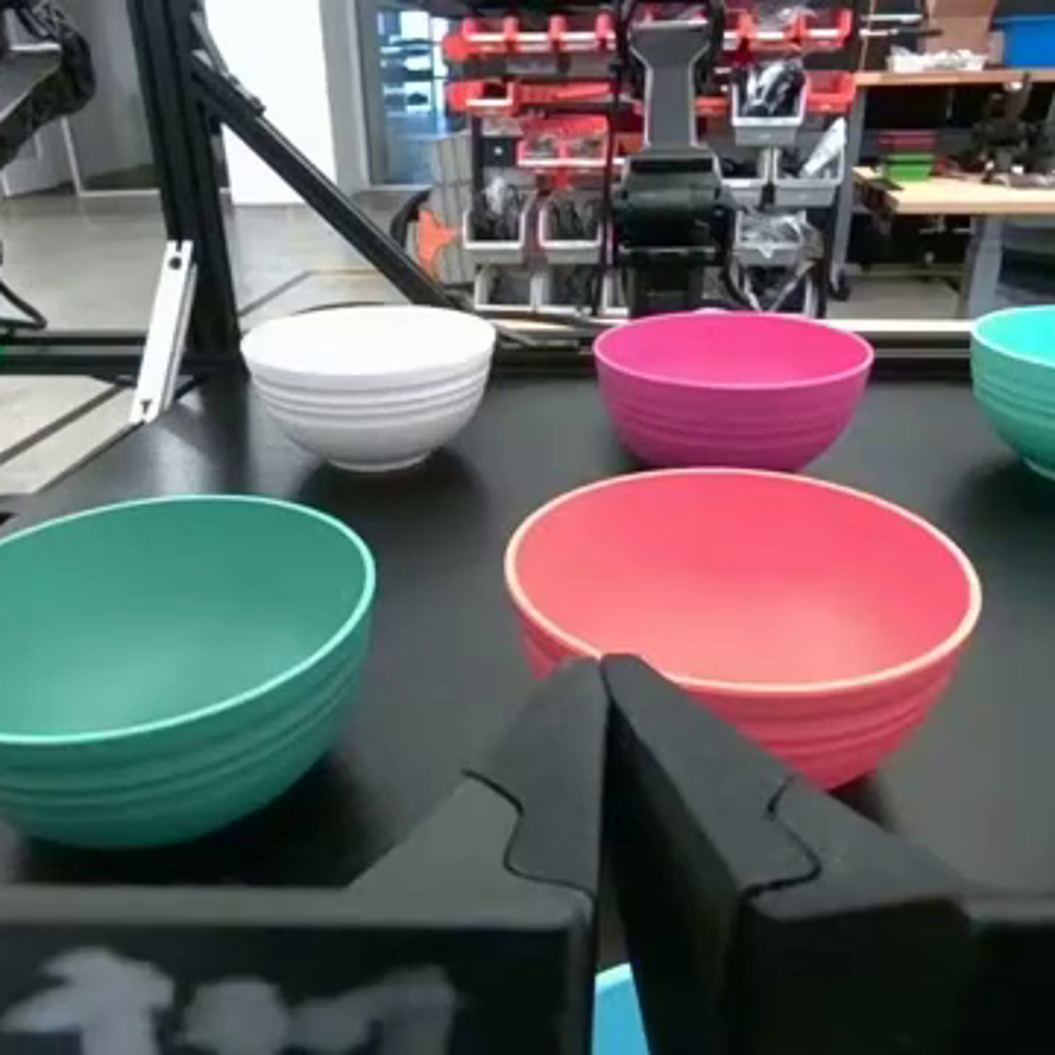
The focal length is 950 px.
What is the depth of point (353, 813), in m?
0.307
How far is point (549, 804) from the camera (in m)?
0.069
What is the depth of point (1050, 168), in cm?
229.1
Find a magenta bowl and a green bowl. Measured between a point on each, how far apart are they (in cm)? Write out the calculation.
Magenta bowl: at (783, 391), depth ~ 45.5 cm
Green bowl: at (121, 663), depth ~ 35.5 cm
Gap in the image plane ~ 30.2 cm
Depth gap = 45.5 - 35.5 = 10.0 cm
Total distance = sqrt(gap in the image plane**2 + depth gap**2) = sqrt(30.2**2 + 10.0**2) = 31.8 cm
